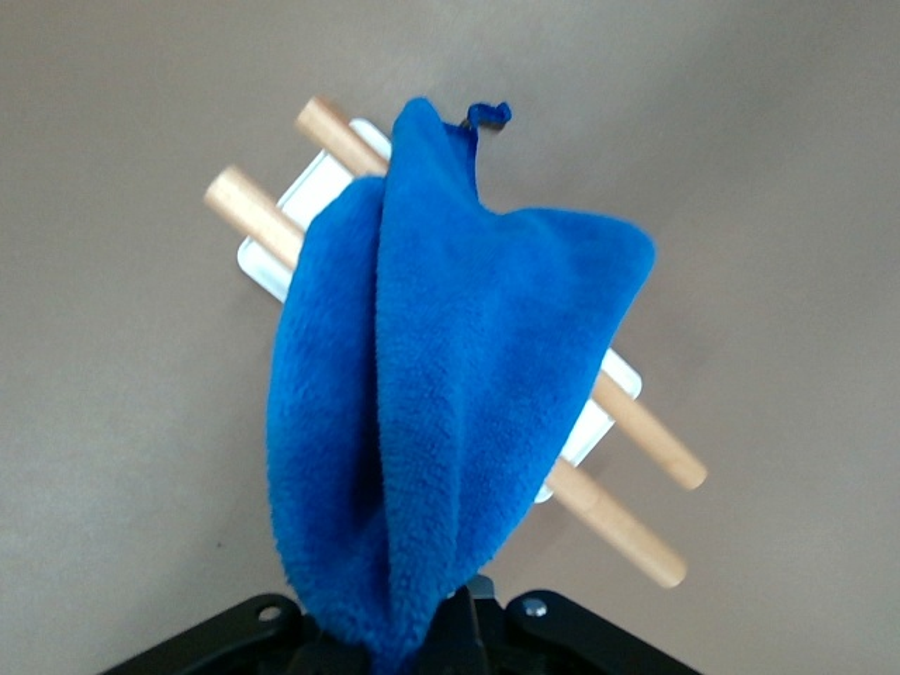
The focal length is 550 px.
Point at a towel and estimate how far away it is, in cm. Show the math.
Position in the image: (447, 324)
Edges: (285, 307), (557, 450)
Size in pixels = √((557 − 285)² + (450 − 307)²) = 307 px
Physical size ≈ 8.1 cm
Distance = focal length × physical size / size in pixels = 550 × 8.1 / 307 = 14.5 cm
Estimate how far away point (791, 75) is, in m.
0.34
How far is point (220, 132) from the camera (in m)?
0.29
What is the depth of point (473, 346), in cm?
14.9
